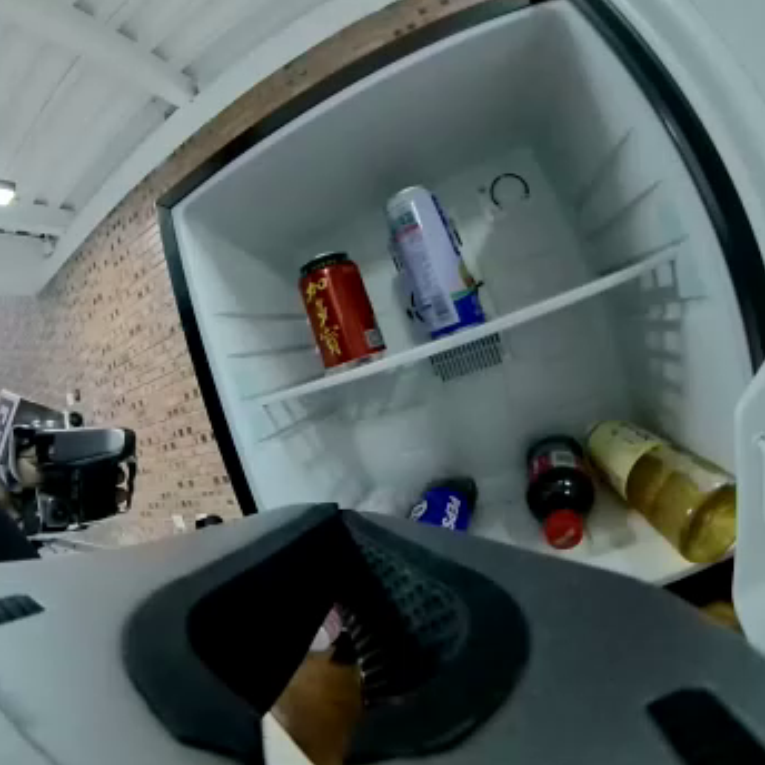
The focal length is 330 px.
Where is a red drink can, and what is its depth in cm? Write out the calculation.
Pixel: (339, 308)
Edge pixels: (307, 318), (367, 300)
Apparent span = sqrt((367 - 307)**2 + (318 - 300)**2) = 63 px
True span ~ 7.0 cm
Depth = focal length * true span / apparent span = 330 * 7.0 / 63 = 36.7 cm
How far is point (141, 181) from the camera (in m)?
2.04
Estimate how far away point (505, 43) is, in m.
0.22
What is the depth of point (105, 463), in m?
0.28
